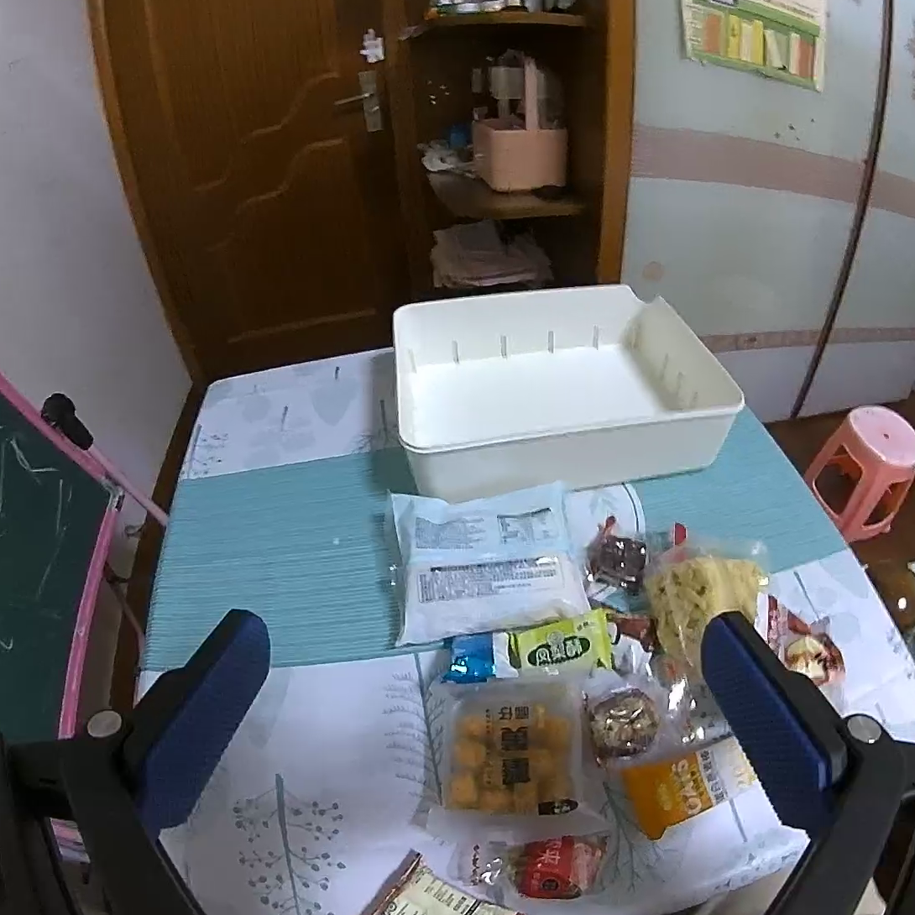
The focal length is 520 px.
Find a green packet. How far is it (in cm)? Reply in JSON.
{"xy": [568, 644], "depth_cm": 34.7}
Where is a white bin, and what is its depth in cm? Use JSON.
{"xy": [582, 387], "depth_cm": 58.9}
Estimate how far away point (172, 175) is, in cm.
118.3
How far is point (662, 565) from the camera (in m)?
0.37
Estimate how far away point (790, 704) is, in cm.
7.0
